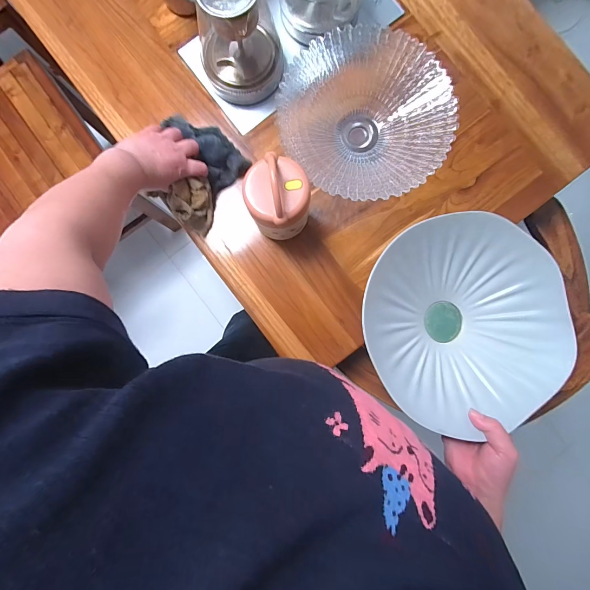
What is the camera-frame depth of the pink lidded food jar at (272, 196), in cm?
48.0
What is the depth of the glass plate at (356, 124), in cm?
52.4
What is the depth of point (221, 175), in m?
0.521
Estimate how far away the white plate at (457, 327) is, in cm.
42.2
